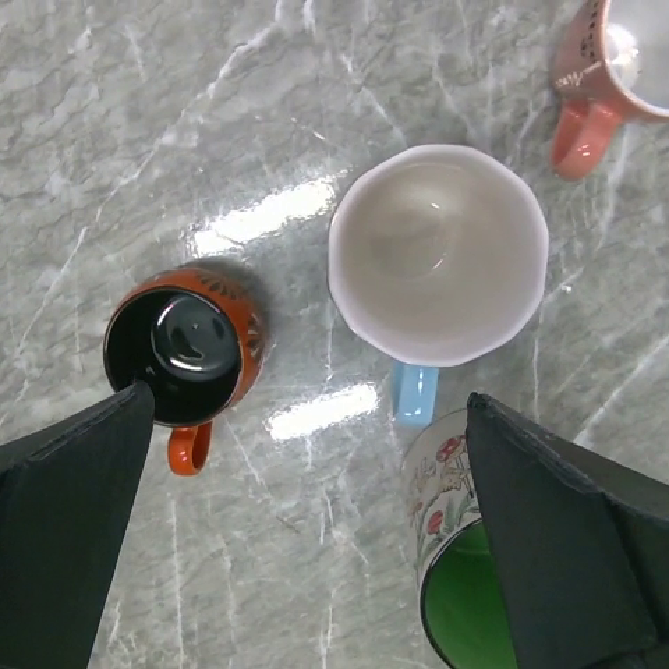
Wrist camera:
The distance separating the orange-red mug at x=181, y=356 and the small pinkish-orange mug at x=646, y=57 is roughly 29.7 cm.
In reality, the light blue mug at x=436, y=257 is 8.2 cm wide.
